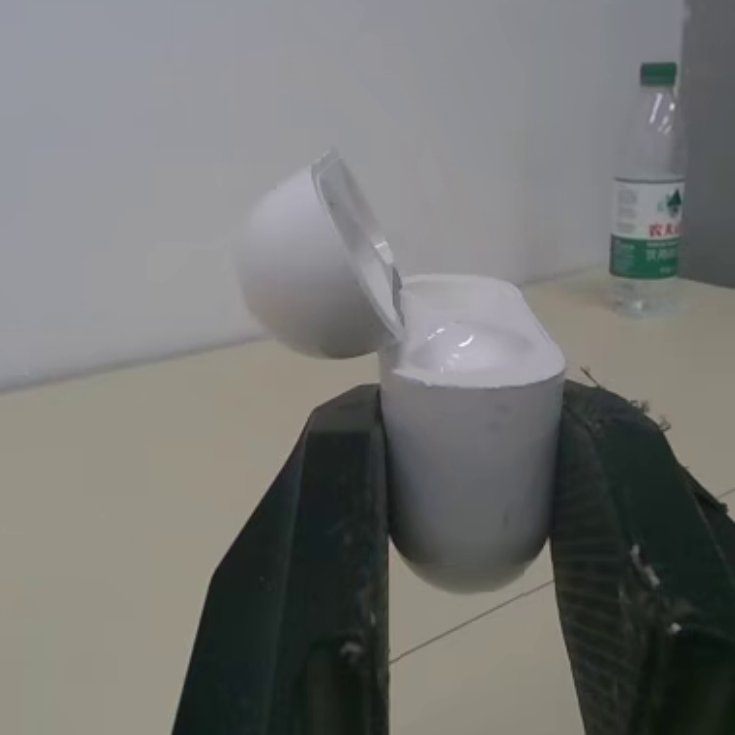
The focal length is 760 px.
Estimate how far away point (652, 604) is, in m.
0.06
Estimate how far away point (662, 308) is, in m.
0.75
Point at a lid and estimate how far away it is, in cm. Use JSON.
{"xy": [316, 267], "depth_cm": 7.5}
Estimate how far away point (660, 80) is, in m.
0.69
